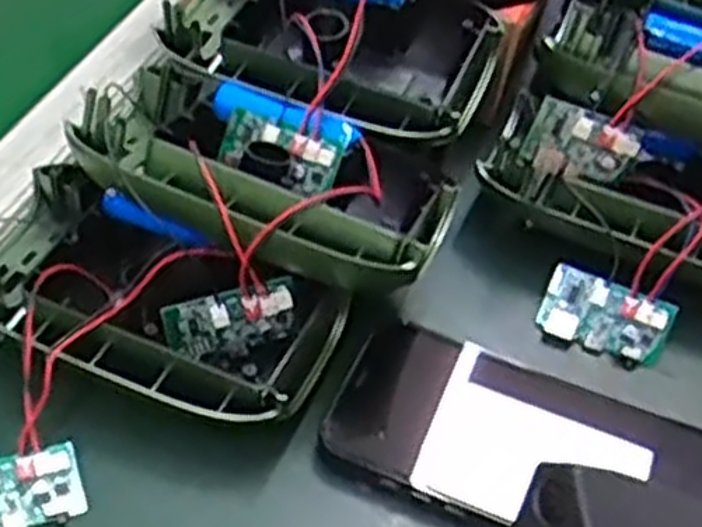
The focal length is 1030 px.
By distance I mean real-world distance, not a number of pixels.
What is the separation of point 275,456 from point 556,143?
195 millimetres

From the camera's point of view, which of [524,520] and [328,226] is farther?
[328,226]

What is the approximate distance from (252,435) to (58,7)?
2.732 ft

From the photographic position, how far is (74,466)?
39.1 cm

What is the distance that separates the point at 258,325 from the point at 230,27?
160mm

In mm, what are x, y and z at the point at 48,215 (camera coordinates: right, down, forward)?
(-140, -22, 469)

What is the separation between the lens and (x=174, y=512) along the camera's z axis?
0.388 meters

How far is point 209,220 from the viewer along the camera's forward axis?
1.317 ft

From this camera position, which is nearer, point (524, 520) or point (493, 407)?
point (524, 520)

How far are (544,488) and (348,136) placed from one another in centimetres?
23.5

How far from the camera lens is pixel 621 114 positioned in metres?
0.483

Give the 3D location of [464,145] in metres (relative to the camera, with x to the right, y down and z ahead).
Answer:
(0.061, -0.064, 0.565)

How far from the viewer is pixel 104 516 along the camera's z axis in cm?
38.5

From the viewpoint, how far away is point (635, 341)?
463mm

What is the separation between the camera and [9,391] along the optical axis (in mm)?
413

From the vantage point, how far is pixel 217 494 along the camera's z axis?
394 millimetres

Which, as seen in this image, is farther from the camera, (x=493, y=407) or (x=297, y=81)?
(x=493, y=407)

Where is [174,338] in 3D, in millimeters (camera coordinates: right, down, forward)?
(-72, 31, 417)

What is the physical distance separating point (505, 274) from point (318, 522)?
0.547 feet

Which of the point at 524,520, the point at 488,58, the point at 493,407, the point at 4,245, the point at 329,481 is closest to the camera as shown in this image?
the point at 524,520

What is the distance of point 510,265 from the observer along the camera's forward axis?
0.501 meters

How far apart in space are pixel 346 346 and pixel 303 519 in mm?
85

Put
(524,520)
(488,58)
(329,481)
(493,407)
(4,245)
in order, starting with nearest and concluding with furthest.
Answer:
(524,520)
(329,481)
(4,245)
(488,58)
(493,407)
